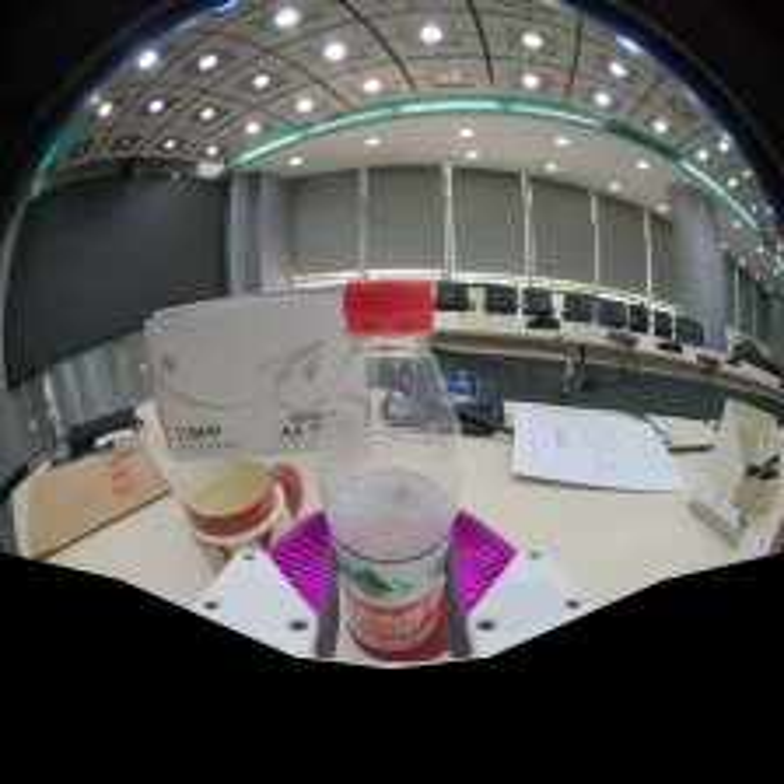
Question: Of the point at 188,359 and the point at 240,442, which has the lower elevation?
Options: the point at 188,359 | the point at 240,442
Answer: the point at 240,442

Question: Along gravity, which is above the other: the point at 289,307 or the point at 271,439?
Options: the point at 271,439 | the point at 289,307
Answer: the point at 289,307

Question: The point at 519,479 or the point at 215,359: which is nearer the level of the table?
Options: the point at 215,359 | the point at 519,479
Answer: the point at 519,479

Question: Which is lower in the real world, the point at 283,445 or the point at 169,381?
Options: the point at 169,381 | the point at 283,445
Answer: the point at 283,445

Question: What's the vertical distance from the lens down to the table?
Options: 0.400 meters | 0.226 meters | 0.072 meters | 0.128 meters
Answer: 0.226 meters

